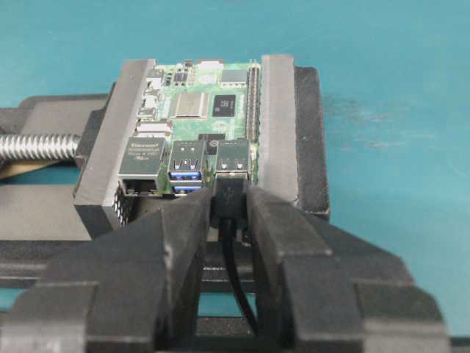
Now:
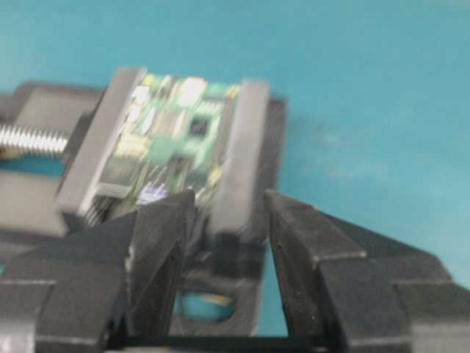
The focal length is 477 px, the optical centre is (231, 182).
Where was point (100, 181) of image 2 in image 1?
[122, 173]
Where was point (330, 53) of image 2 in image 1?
[348, 29]
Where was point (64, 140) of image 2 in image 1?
[76, 141]
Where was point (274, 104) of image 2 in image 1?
[303, 74]
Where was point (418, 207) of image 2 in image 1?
out of view
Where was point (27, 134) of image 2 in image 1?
[34, 140]
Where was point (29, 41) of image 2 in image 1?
[28, 60]
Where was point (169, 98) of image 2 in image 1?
[185, 83]
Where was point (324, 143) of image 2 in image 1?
[360, 118]
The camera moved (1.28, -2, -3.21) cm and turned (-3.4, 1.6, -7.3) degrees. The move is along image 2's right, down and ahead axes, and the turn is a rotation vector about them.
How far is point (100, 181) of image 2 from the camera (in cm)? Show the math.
Same point in image 1: (122, 173)
Lens distortion: small
With the camera's turn undone = (122, 173) rotated by (3.4, -1.6, 7.3) degrees = (111, 130)
Shift in y = 130 - 181 = -51 px
Pixels from centre = 130 - 182 = -52 px
Depth = (focal length * move down - pixels from centre * move ahead) / shift = (477 * (-2) - (-52) * (-3.21)) / (-51) = (-954 - 166.92) / (-51) = -1120.92 / (-51) = 22.0 cm
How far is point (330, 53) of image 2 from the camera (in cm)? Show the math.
Same point in image 1: (348, 29)
Lens distortion: small
With the camera's turn undone = (348, 29) rotated by (3.4, -1.6, 7.3) degrees = (357, 14)
Shift in y = 14 - 53 = -39 px
Pixels from centre = 14 - 182 = -168 px
Depth = (focal length * move down - pixels from centre * move ahead) / shift = (477 * (-2) - (-168) * (-3.21)) / (-39) = (-954 - 539.28) / (-39) = -1493.28 / (-39) = 38.3 cm
